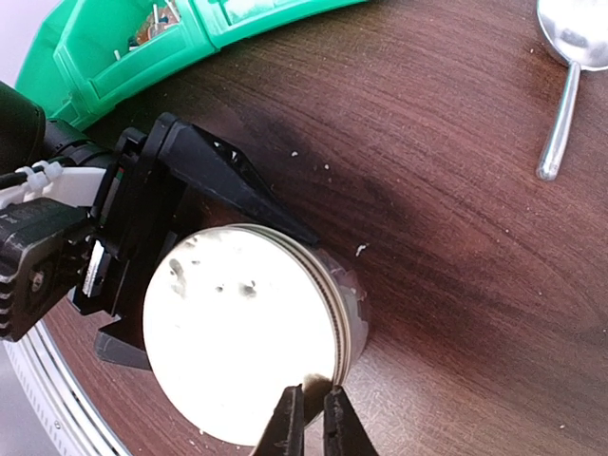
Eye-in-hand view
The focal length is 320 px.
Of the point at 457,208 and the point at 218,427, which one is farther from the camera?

The point at 457,208

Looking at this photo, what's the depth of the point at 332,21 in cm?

19 centimetres

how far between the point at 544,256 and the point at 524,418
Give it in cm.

8 centimetres

